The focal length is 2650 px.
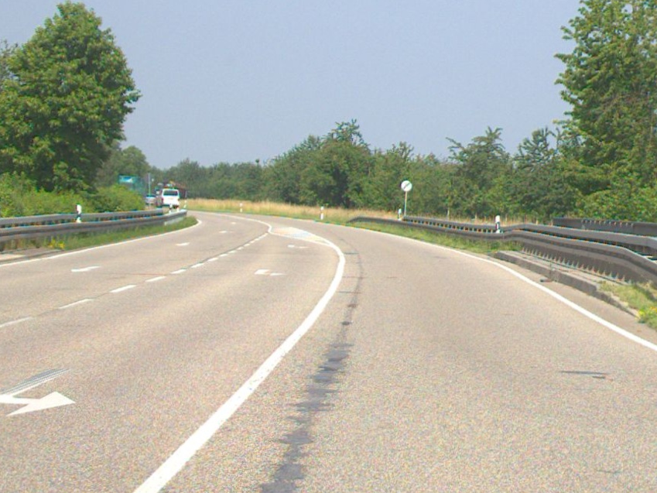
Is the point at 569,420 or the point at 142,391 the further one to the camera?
the point at 142,391

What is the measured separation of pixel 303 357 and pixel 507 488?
9446mm

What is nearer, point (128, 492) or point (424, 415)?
point (128, 492)

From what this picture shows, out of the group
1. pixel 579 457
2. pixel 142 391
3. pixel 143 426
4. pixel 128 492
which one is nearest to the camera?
pixel 128 492

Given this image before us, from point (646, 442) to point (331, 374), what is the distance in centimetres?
555

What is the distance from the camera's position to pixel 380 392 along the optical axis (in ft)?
61.8

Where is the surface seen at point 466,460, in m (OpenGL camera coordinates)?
(0.74, -1.14, -14.26)

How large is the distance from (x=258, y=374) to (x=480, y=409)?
3384mm

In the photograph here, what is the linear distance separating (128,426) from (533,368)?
6.47 m

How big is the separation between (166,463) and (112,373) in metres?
6.27

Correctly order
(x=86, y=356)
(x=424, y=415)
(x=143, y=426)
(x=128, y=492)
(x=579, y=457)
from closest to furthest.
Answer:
(x=128, y=492), (x=579, y=457), (x=143, y=426), (x=424, y=415), (x=86, y=356)

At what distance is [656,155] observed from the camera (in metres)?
70.7

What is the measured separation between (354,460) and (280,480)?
3.29 feet

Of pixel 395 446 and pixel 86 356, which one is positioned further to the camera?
pixel 86 356

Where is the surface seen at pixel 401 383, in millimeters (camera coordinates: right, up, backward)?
(540, -1012, -19740)

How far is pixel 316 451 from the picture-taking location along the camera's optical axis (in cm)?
1458

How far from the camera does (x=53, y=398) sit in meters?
17.6

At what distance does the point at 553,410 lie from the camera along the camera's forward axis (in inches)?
687

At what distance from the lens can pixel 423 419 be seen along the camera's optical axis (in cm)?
1678

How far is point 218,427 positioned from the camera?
16.0 meters

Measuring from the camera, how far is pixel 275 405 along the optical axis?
1744cm

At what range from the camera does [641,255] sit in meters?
46.8

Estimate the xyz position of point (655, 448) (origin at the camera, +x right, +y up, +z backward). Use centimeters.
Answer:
(187, -115, -1513)
